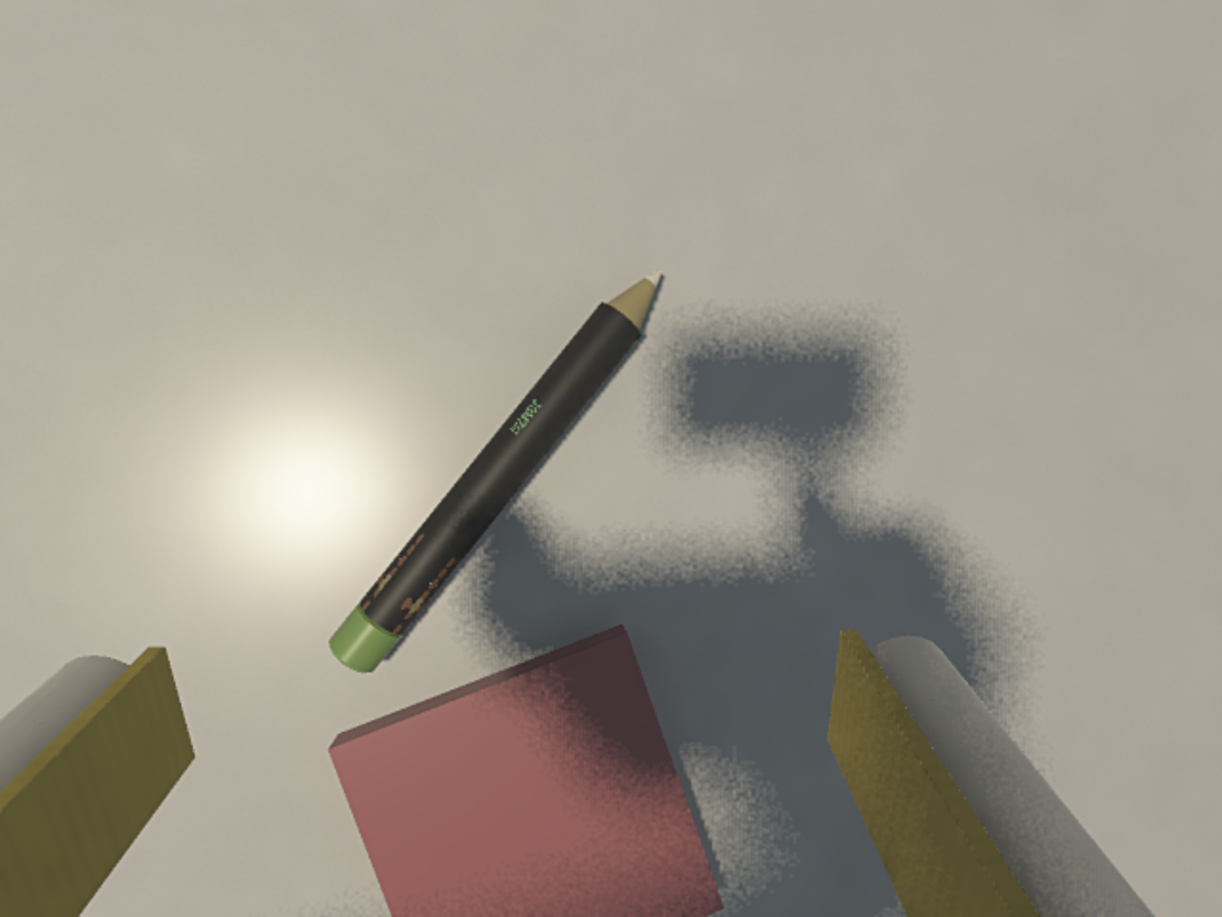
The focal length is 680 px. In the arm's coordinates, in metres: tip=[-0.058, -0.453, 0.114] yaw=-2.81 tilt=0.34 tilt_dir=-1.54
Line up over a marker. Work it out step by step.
Marker: pixel (491, 480)
Where the gripper would land: (518, 544)
Offset right in the image ≈ -0.006 m
Offset up in the image ≈ 0.019 m
Image right, in the arm's axes = (cos(yaw), sin(yaw)) = (cos(-2.81), sin(-2.81)) = (-0.946, -0.326)
Image up, in the arm's axes = (-sin(yaw), cos(yaw)) = (0.326, -0.946)
Move = offset right × image right + offset up × image up = -0.006 × (-0.946, -0.326) + 0.019 × (0.326, -0.946) = (0.012, -0.016) m
Goal = tip + move = (-0.058, -0.453) + (0.012, -0.016) = (-0.046, -0.469) m
Distance to move = √(0.012² + (-0.016)²) = 0.02000 m
Lined up before moving (within 0.02 m)? 0.02000 ≥ 0.02, so no
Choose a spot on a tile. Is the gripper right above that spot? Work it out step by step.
Tile: pixel (529, 795)
Where the gripper would land: (518, 544)
Offset right in the image ≈ 0.002 m
Offset up in the image ≈ -0.067 m
Image right, in the arm's axes = (cos(yaw), sin(yaw)) = (cos(-2.81), sin(-2.81)) = (-0.946, -0.326)
Image up, in the arm's axes = (-sin(yaw), cos(yaw)) = (0.326, -0.946)
Move = offset right × image right + offset up × image up = 0.002 × (-0.946, -0.326) + (-0.067) × (0.326, -0.946) = (-0.024, 0.063) m
Goal = tip + move = (-0.058, -0.453) + (-0.024, 0.063) = (-0.082, -0.390) m
Distance to move = √((-0.024)² + 0.063²) = 0.067 m
Lined up (within 0.02 m)? 0.067 ≥ 0.02, so no
